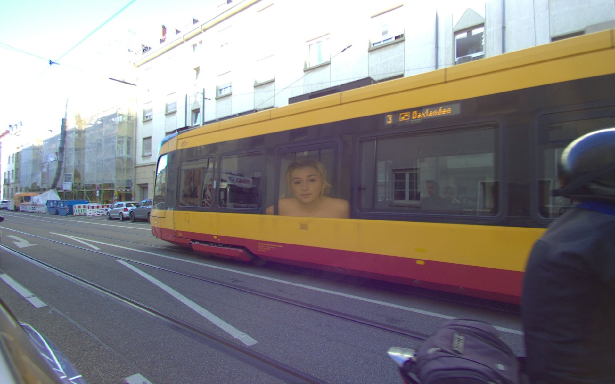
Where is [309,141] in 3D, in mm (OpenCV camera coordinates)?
(123, -871, 5833)

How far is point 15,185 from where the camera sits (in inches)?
2481

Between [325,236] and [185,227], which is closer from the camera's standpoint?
[325,236]

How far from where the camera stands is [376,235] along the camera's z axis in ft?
15.7

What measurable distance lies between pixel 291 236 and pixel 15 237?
1357 cm

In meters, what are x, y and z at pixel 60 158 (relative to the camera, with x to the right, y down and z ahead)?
(-28.85, -3.81, 38.08)

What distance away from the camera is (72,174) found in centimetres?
3704

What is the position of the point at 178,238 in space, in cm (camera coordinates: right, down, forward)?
(-329, 123, 847)

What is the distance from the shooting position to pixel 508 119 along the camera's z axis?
3.83m

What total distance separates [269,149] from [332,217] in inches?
78.4

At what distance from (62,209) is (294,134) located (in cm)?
3492

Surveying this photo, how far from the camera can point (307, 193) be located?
19.2ft

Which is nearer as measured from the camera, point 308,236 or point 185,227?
point 308,236

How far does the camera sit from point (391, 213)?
4.69 m

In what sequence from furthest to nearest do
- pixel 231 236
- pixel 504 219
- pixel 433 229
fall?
1. pixel 231 236
2. pixel 433 229
3. pixel 504 219

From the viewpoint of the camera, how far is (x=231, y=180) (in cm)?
707

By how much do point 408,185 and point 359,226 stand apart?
6.23 feet

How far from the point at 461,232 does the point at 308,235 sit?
97.5 inches

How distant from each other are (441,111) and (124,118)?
33341 millimetres

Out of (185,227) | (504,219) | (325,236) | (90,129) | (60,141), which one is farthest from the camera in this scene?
(60,141)

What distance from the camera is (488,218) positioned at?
386cm

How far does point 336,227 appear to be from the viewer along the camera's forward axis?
5254mm

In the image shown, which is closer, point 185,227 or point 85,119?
point 185,227
